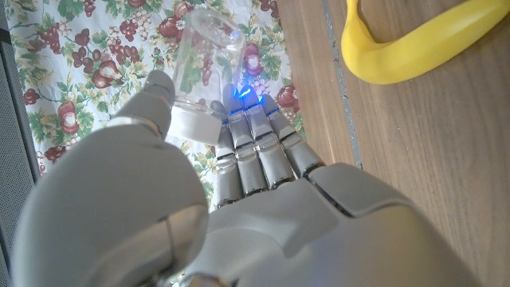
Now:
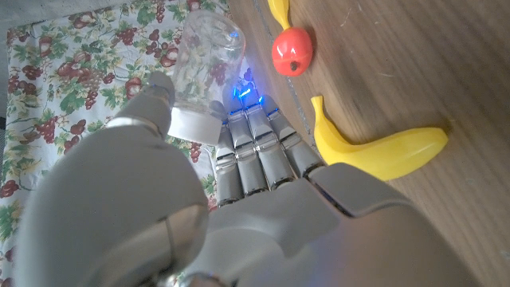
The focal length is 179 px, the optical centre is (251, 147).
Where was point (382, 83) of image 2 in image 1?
out of view
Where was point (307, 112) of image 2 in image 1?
[335, 16]
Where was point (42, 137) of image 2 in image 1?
[49, 46]
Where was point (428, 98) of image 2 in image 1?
out of view
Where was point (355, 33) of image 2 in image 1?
out of view
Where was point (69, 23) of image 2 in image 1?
out of view
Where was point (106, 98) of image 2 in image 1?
[106, 3]
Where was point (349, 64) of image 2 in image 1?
out of view
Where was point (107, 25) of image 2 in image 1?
out of view
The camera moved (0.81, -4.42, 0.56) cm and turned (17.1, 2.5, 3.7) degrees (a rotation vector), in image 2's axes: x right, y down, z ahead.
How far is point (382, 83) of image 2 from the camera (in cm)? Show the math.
Same point in image 1: out of view, so can't triangulate
Depth ≈ 16.3 cm
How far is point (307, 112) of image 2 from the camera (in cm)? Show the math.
Same point in image 1: (335, 16)
Lens distortion: small, but non-square pixels can throw off triangulation
Depth ≈ 31.8 cm
